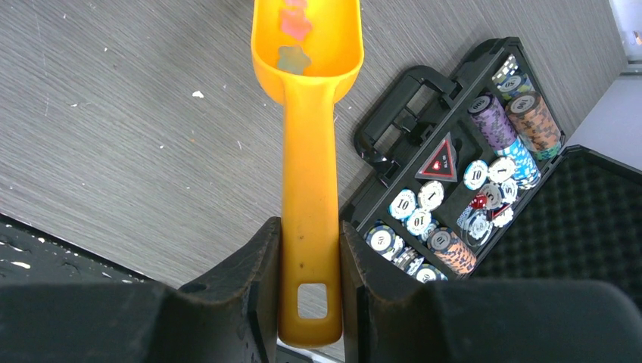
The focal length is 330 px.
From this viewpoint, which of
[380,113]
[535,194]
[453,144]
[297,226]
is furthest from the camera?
[535,194]

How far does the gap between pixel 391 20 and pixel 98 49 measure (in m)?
0.30

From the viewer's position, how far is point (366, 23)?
369 millimetres

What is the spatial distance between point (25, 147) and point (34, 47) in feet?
0.28

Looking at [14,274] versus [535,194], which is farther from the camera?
[535,194]

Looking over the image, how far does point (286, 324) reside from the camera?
0.361ft

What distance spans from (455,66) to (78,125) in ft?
1.43

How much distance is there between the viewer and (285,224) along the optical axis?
0.13 meters

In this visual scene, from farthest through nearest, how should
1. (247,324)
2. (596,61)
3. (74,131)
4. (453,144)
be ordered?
(596,61)
(453,144)
(74,131)
(247,324)

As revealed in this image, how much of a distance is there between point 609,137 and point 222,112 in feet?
2.11

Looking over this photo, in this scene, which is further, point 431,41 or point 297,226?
point 431,41

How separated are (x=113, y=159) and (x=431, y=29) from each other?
0.39 meters

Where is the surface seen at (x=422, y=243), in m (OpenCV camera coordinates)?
(0.141, 0.078, 0.439)

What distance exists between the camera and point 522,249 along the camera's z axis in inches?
18.82

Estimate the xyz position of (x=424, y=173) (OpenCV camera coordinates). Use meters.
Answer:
(0.131, -0.015, 0.401)

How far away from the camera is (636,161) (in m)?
0.51

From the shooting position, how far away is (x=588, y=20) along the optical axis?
0.51 m

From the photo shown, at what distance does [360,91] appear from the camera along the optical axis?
0.39 metres

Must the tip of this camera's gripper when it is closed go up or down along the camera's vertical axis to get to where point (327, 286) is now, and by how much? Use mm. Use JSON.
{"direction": "down", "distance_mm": 18}

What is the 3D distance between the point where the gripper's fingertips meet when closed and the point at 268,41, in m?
0.11

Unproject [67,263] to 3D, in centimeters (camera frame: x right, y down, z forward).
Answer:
(-24.7, 7.7, 32.1)

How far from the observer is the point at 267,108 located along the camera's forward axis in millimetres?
354

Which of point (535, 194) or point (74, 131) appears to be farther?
point (535, 194)

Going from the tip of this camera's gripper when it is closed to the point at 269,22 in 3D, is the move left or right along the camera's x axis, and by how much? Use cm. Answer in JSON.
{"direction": "left", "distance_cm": 2.4}

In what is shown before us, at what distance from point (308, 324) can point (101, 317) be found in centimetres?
8.8

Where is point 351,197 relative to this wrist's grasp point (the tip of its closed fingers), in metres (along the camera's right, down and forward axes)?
(0.048, -0.003, 0.281)

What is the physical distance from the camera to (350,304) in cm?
8.4
